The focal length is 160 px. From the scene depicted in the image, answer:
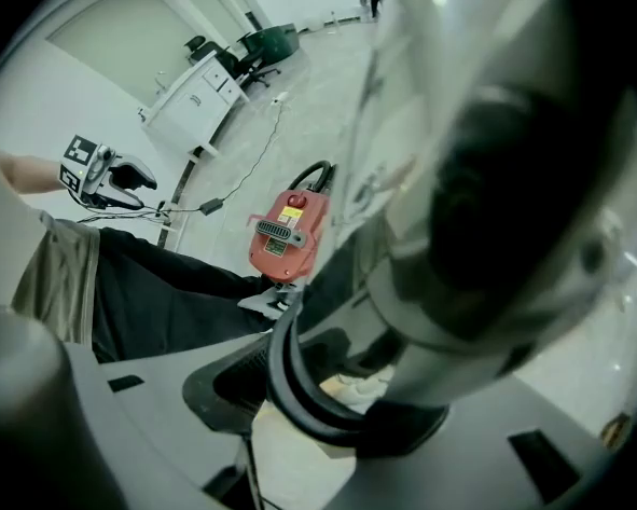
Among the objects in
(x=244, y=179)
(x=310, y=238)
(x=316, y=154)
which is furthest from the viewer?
(x=244, y=179)

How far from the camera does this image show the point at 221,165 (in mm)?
1322

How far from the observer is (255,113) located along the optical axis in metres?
1.37

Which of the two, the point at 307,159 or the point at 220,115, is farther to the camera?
the point at 220,115

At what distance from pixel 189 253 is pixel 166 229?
0.52m

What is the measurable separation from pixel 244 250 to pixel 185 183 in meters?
1.45

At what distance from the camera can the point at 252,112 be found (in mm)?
1399

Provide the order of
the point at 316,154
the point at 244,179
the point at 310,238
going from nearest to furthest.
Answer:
1. the point at 310,238
2. the point at 316,154
3. the point at 244,179

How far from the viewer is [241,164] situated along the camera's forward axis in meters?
1.21

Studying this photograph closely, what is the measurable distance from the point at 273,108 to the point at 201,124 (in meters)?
0.74

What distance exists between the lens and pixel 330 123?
1001 millimetres

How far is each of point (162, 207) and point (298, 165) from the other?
144.4cm

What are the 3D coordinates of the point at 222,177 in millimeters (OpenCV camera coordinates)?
(-862, -707, 1266)

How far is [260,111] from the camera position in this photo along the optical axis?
4.427 feet

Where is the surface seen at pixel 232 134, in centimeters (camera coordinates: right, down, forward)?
(-92.5, -132.3, 141.3)

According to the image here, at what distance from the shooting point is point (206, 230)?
1.19 m

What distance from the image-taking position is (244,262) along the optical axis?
0.98m

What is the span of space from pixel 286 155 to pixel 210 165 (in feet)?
3.24

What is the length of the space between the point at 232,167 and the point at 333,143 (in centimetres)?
91.5

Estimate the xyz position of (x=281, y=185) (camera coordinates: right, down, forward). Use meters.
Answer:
(-0.237, -0.453, 1.010)

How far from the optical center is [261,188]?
106.8 centimetres

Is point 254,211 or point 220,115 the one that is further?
point 220,115

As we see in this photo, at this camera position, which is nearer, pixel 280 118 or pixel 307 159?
pixel 307 159
